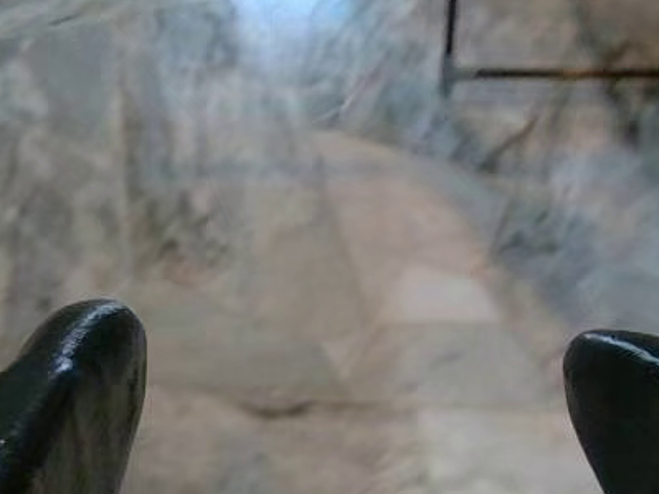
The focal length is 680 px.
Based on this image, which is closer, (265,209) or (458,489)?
(458,489)

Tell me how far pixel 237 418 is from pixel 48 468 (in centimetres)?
76.2

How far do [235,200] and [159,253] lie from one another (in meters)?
0.140

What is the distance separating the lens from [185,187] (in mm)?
1020

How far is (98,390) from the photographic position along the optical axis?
7.7cm

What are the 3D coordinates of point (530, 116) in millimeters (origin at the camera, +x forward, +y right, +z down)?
(1118, 328, -210)

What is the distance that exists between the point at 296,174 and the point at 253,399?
14.75 inches

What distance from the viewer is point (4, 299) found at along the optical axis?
88.9 cm

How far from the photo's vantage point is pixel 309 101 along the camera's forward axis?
3.775 feet

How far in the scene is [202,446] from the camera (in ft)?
2.547

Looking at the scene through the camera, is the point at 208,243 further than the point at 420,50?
No

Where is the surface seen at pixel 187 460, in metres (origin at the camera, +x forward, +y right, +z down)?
(0.768, -0.167, 0.251)

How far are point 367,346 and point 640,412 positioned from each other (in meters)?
0.774

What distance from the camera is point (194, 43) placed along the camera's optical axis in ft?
4.153

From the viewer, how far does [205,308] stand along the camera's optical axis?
2.897 ft

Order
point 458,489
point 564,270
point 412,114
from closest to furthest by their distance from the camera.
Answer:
point 458,489
point 564,270
point 412,114

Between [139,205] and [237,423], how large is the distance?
382 mm

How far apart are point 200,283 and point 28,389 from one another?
851 mm

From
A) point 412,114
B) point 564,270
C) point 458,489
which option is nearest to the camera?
point 458,489

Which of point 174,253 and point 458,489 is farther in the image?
point 174,253

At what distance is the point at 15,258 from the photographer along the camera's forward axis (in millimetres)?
934

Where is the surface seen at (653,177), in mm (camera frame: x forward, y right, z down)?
(1022, 484, -102)

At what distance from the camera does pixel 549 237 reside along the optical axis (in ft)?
3.113
